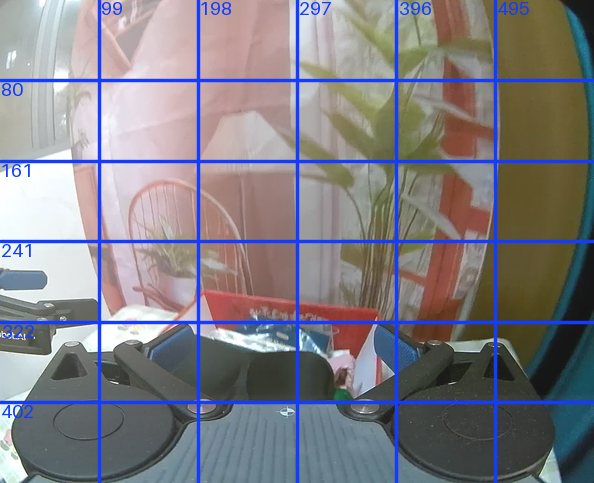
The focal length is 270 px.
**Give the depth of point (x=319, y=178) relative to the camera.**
Point (x=319, y=178) appears at a camera distance of 20.2 in.

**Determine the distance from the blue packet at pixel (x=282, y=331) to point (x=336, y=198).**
Straight-line distance, the blue packet at pixel (x=282, y=331) to point (x=336, y=198): 10.6 in.

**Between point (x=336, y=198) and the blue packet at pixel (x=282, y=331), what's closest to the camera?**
Of point (x=336, y=198) and the blue packet at pixel (x=282, y=331), nearest the camera position is the blue packet at pixel (x=282, y=331).

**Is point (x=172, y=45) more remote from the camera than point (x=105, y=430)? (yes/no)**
Yes

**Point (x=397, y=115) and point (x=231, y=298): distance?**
The real-world distance between point (x=397, y=115) and point (x=231, y=298) is approximately 17.4 in.

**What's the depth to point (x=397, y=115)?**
Point (x=397, y=115) appears at a camera distance of 16.4 in.

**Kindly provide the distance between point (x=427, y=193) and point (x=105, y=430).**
Measured in 3D, the distance from point (x=427, y=193) to point (x=105, y=430) is 21.2 in.

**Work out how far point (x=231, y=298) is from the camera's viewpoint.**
From the viewpoint of this photo, point (x=231, y=298) is 18.8 in away.

